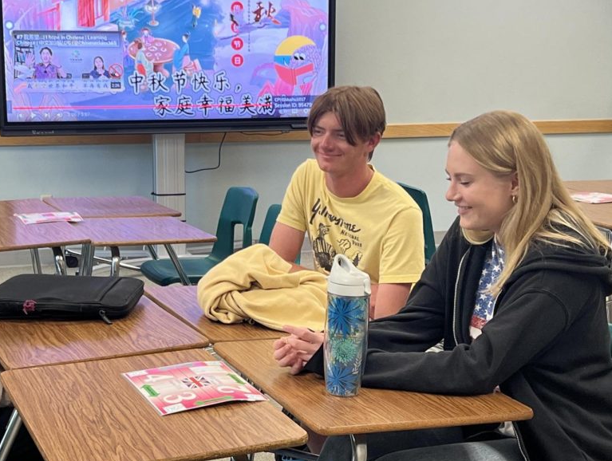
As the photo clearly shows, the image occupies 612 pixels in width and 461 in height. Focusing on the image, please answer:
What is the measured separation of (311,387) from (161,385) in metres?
0.27

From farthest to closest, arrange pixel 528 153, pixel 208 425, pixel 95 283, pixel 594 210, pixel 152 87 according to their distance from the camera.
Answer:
pixel 152 87, pixel 594 210, pixel 95 283, pixel 528 153, pixel 208 425

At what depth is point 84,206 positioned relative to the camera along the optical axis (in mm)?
4137

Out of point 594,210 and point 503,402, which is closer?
point 503,402

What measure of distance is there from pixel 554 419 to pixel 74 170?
453 cm

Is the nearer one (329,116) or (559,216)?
(559,216)

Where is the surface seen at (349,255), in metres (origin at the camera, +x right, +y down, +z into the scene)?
(0.11, 0.07, 2.52)

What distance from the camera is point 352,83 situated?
6359 mm

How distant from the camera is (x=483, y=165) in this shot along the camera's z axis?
1.80 m

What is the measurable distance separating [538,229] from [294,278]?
62 cm

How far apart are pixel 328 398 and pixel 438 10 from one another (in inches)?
201

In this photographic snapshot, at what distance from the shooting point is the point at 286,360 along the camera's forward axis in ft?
5.80

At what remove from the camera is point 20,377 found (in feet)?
5.68

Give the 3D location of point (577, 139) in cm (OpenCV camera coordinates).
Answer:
(192, -64, 694)

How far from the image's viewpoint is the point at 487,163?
5.88 feet

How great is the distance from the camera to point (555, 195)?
182 cm

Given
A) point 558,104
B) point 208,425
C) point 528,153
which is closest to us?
point 208,425

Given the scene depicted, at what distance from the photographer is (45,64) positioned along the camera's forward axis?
17.1 ft

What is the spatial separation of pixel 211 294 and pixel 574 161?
208 inches

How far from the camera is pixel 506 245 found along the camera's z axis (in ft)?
5.94

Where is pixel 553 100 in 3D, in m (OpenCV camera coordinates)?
(1.72, -0.91, 6.80)

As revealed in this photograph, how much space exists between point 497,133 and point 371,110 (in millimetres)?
728

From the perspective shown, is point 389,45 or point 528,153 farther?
point 389,45
